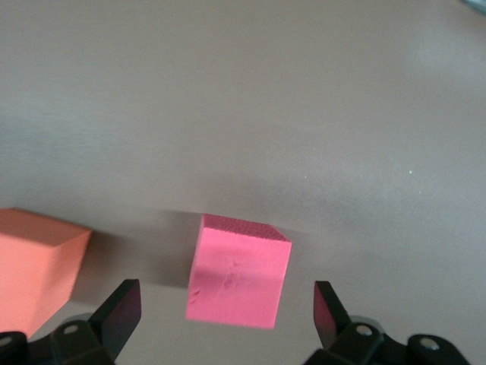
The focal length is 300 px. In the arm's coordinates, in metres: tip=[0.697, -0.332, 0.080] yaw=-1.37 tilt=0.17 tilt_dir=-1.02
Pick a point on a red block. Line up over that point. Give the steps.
Red block: at (239, 271)
Spot straight below the gripper: (223, 281)
Error right in the picture ≈ 0.010 m
Error up in the picture ≈ 0.006 m
Picture right, in the arm's axes = (cos(yaw), sin(yaw)) = (cos(-1.37), sin(-1.37)) = (0.199, -0.980)
Picture up, in the arm's axes = (-sin(yaw), cos(yaw)) = (0.980, 0.199)
Move = error right × picture right + error up × picture up = 0.010 × (0.199, -0.980) + 0.006 × (0.980, 0.199) = (0.008, -0.009) m
Goal = tip + move = (0.697, -0.332) + (0.008, -0.009) = (0.705, -0.341) m
Length of the move = √(0.008² + (-0.009)²) = 0.012 m
Lined up before the move (within 0.02 m)? 0.012 < 0.02, so yes
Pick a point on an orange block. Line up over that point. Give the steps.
Orange block: at (34, 262)
Spot straight below the gripper: (223, 281)
Error right in the picture ≈ -0.111 m
Error up in the picture ≈ 0.018 m
Picture right, in the arm's axes = (cos(yaw), sin(yaw)) = (cos(-1.37), sin(-1.37)) = (0.199, -0.980)
Picture up, in the arm's axes = (-sin(yaw), cos(yaw)) = (0.980, 0.199)
Move = error right × picture right + error up × picture up = -0.111 × (0.199, -0.980) + 0.018 × (0.980, 0.199) = (-0.004, 0.112) m
Goal = tip + move = (0.697, -0.332) + (-0.004, 0.112) = (0.693, -0.220) m
Length of the move = √((-0.004)² + 0.112²) = 0.112 m
Lined up before the move (within 0.02 m)? 0.112 ≥ 0.02, so no
